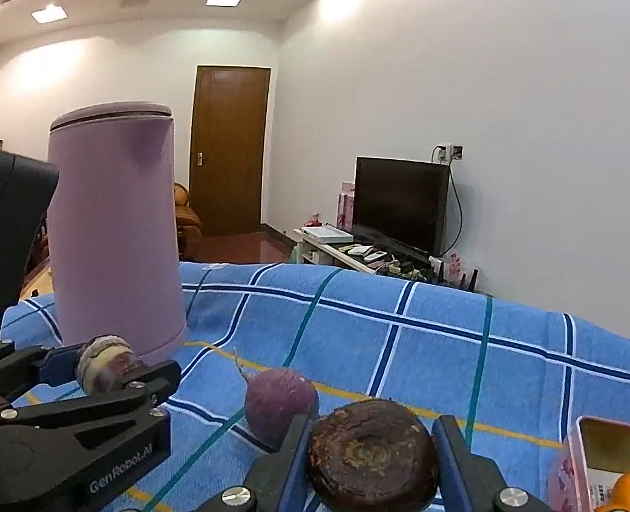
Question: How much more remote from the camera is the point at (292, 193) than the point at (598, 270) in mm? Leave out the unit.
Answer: 2719

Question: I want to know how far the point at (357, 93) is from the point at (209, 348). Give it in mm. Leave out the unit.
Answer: 2609

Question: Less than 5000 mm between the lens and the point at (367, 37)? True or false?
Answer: true

